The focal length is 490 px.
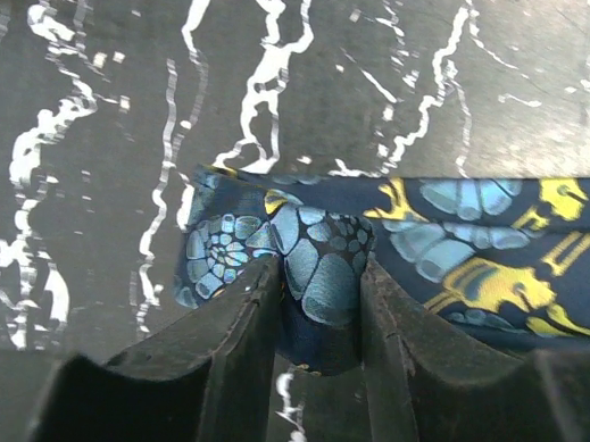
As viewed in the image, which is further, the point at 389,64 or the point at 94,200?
the point at 94,200

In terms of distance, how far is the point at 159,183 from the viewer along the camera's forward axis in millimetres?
229

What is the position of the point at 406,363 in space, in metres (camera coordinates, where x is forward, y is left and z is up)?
(0.075, -0.017, -0.022)

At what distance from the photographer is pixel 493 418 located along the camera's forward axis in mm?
45

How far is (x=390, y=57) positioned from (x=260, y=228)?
92mm

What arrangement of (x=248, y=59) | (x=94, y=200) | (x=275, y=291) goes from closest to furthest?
1. (x=275, y=291)
2. (x=248, y=59)
3. (x=94, y=200)

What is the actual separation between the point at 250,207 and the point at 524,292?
0.090 metres

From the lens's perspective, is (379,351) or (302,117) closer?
(379,351)

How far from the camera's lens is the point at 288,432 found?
0.202m

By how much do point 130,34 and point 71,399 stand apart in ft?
0.760

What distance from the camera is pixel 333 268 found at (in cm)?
13.6

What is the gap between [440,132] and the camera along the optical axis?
18.1cm

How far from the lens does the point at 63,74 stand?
254mm

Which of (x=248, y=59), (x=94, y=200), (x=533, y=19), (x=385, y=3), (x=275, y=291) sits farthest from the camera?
(x=94, y=200)

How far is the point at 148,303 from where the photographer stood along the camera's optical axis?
23.0 cm

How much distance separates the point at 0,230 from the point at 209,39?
153 millimetres

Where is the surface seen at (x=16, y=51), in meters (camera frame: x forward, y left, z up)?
(0.267, 0.148, 0.091)

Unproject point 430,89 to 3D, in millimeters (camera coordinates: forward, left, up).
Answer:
(182, -51, 50)

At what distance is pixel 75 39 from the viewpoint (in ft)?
0.825

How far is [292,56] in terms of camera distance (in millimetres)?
205

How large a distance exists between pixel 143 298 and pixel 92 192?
0.192 ft

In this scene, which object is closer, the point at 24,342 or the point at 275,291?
the point at 275,291

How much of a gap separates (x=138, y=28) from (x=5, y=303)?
15.8 centimetres
